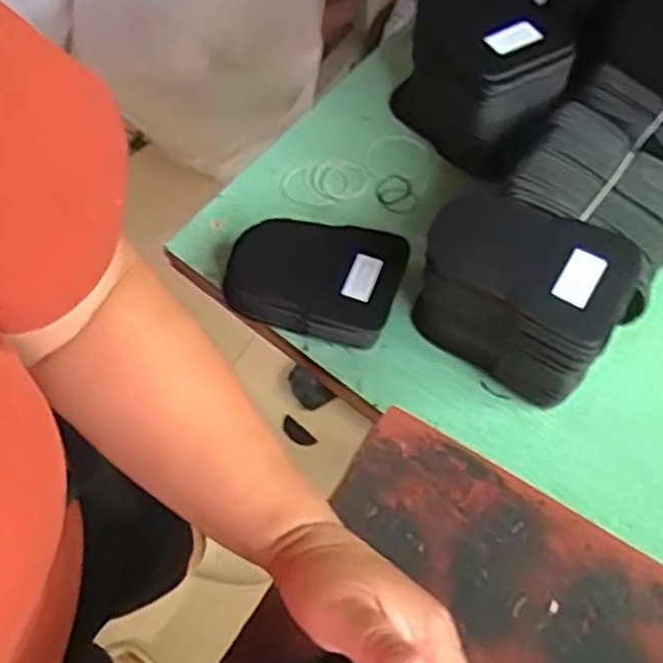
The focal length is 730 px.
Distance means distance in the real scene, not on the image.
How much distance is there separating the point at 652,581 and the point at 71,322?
1.201ft

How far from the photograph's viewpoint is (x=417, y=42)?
0.633 metres

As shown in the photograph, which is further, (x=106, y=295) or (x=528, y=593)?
(x=528, y=593)

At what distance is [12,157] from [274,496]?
209mm

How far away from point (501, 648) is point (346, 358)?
0.253m

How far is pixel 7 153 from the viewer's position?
0.258 m

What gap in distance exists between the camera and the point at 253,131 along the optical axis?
1.386 metres

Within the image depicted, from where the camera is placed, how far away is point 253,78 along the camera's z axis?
135.0 centimetres

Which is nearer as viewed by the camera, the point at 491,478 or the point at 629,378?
the point at 491,478

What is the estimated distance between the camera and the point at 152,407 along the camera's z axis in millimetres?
387

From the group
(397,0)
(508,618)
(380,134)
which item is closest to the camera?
(508,618)

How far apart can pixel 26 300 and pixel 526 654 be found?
0.335 meters

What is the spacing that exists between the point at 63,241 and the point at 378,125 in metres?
0.455

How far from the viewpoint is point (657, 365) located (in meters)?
0.589

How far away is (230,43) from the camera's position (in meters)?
1.319

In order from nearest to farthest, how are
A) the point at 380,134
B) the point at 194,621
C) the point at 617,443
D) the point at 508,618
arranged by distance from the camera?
1. the point at 508,618
2. the point at 617,443
3. the point at 380,134
4. the point at 194,621

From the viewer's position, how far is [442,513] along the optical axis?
1.513ft

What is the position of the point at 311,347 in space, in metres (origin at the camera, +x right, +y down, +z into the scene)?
(-0.016, 0.013, 0.603)

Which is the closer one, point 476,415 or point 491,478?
point 491,478

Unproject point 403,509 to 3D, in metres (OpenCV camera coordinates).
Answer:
(0.046, 0.113, 0.463)

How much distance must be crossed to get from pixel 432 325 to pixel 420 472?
0.151m

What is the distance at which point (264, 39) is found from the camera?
52.46 inches

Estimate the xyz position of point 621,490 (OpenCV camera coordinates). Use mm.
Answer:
(215, 118, 546)
